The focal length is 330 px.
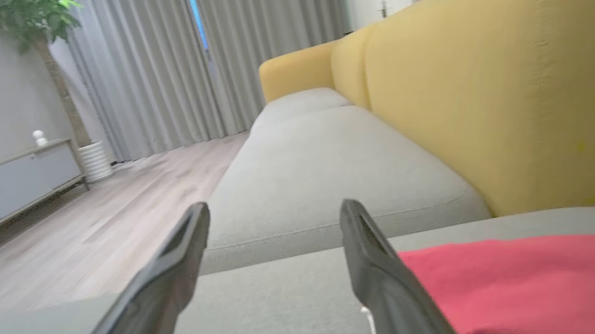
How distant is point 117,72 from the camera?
11.518 feet

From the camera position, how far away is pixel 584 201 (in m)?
0.476

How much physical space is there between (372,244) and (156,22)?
12.917ft

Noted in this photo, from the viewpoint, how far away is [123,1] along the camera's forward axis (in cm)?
332.0

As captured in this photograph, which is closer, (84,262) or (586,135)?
(586,135)

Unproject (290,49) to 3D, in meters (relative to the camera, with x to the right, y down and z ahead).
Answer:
(-0.075, -1.230, 3.488)

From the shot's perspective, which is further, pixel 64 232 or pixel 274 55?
pixel 274 55

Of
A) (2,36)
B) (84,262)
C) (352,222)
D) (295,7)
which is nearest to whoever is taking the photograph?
(352,222)

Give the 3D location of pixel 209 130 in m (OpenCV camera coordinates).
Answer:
(-1.014, -0.423, 3.709)

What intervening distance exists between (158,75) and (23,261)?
2490 millimetres

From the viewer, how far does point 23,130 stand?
256.8 cm

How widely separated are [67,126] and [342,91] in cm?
273.4

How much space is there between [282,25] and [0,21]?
2460 mm

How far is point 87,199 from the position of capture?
246.1 centimetres

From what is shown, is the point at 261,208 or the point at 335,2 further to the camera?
the point at 335,2

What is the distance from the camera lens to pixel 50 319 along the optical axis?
39.2cm

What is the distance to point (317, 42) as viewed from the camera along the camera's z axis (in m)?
3.479

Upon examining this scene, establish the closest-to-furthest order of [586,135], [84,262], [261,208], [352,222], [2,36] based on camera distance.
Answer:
[352,222] < [586,135] < [261,208] < [84,262] < [2,36]

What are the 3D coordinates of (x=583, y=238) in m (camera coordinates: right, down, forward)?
(0.192, 0.048, 0.225)

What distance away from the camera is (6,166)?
6.518 ft

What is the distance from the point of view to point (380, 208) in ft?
1.808

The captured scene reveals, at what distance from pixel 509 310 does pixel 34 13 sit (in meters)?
3.505

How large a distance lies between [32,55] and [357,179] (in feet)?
11.722
